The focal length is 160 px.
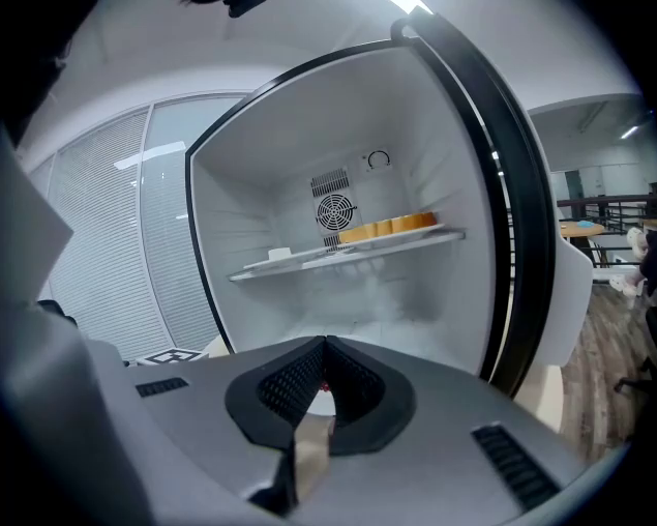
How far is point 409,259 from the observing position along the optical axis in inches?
12.56

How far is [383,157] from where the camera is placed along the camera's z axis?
0.293 m

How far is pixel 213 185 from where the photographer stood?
240 mm

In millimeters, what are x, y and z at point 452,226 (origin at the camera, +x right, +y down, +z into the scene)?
(153, -45, 161)

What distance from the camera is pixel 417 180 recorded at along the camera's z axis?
0.771ft

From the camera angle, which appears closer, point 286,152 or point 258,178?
point 286,152

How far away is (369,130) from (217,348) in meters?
0.728

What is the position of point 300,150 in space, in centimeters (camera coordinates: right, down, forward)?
(-5.6, -22.7, 27.4)

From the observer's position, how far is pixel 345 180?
1.075 ft

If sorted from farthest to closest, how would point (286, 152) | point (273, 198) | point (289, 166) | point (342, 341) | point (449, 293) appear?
point (273, 198) → point (289, 166) → point (286, 152) → point (449, 293) → point (342, 341)

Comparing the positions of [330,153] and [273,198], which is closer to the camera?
[330,153]

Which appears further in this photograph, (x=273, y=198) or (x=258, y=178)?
(x=273, y=198)

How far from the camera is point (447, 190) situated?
15.2 centimetres

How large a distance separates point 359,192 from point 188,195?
336 mm

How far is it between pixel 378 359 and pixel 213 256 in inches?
11.11

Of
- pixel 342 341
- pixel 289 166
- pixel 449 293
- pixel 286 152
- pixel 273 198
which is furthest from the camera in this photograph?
pixel 273 198

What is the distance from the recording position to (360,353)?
81 millimetres

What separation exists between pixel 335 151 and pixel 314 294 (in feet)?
1.140

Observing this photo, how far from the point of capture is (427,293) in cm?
29.7

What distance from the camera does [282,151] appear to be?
264mm

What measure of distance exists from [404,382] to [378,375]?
12mm

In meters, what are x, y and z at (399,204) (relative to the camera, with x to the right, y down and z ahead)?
(0.151, -0.124, 0.304)

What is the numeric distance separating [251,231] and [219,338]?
46.3cm
